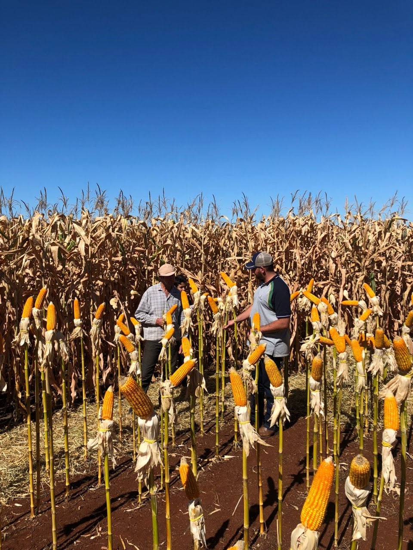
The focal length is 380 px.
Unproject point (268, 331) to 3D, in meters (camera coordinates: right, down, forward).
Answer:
(0.73, 0.67, 4.54)

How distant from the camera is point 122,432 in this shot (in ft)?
16.4

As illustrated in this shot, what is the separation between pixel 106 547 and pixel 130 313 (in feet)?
13.8

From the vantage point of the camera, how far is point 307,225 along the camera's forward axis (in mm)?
8250

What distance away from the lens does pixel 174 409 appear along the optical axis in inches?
91.1

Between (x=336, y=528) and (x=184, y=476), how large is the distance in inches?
82.9

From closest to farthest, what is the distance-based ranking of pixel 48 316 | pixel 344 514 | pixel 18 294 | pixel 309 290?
pixel 48 316 < pixel 344 514 < pixel 309 290 < pixel 18 294

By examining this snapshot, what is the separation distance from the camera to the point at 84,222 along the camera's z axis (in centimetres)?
739

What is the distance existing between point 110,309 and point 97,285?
0.55 meters

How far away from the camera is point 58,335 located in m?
2.96

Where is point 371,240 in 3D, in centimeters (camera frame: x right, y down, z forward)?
(338, -70, 780)

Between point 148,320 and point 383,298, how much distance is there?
504cm

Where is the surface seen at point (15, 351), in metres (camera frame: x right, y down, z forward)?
(-2.79, 1.12, 5.57)

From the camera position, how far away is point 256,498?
3.64m

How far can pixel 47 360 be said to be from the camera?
2924 mm

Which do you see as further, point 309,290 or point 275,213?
point 275,213

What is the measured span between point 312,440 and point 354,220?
227 inches

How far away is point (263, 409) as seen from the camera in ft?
18.0

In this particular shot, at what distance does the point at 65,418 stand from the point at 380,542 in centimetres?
284

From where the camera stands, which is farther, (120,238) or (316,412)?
(120,238)

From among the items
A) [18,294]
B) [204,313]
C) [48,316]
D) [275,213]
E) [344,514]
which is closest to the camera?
[48,316]

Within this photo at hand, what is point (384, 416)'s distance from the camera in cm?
172

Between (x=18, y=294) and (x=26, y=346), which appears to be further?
(x=18, y=294)
